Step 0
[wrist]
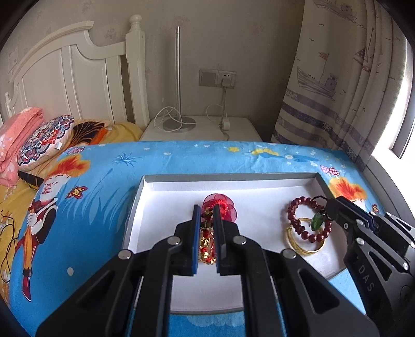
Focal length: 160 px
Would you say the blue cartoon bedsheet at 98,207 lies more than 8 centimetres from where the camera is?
yes

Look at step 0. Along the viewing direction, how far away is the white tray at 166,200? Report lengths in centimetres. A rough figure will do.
22 centimetres

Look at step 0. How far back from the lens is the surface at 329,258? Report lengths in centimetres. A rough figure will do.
15 centimetres

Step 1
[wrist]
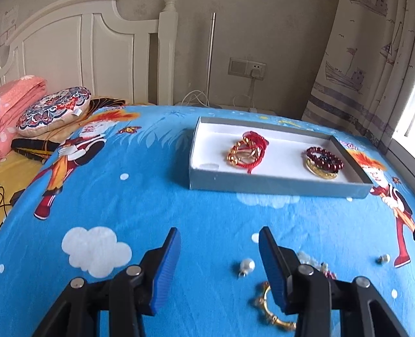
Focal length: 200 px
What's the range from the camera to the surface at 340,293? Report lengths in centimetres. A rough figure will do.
6 centimetres

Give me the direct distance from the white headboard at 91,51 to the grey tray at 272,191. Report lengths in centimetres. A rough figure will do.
108 centimetres

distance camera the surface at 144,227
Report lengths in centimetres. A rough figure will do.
20 centimetres

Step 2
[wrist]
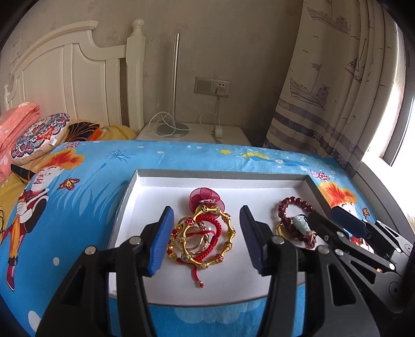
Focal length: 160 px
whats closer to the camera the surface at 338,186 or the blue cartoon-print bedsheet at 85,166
the blue cartoon-print bedsheet at 85,166

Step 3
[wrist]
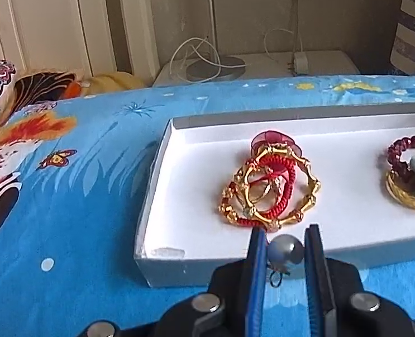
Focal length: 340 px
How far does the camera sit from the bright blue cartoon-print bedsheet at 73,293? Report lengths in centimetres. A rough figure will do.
23 centimetres

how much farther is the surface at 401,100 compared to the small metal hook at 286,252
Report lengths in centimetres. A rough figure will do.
25 centimetres

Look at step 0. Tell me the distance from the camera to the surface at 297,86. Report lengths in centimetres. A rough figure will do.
47 centimetres

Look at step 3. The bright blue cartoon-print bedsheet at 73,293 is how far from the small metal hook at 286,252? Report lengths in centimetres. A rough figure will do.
19 centimetres

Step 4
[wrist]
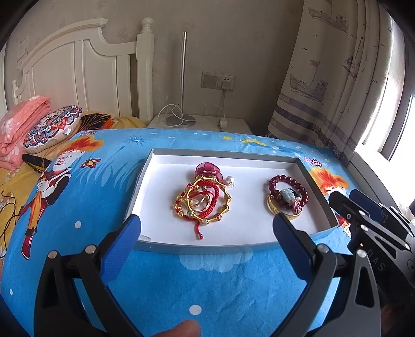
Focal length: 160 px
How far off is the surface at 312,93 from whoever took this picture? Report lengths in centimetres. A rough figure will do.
47 centimetres

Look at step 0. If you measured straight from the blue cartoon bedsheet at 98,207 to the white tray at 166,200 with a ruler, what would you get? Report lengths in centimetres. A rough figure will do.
11 centimetres

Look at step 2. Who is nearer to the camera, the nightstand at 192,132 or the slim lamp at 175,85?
the slim lamp

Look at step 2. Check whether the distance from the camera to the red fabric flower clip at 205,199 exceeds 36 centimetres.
no

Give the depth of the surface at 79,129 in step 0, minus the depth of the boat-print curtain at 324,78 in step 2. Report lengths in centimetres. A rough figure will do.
19 centimetres

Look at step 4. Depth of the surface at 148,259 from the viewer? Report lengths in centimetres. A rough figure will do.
16 centimetres

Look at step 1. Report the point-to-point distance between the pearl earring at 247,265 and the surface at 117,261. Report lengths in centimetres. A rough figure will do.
12 centimetres

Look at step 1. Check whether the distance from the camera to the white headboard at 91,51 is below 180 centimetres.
yes

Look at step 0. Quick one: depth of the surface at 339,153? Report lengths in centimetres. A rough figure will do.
36 centimetres

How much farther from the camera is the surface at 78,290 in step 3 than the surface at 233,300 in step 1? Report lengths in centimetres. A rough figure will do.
9 centimetres

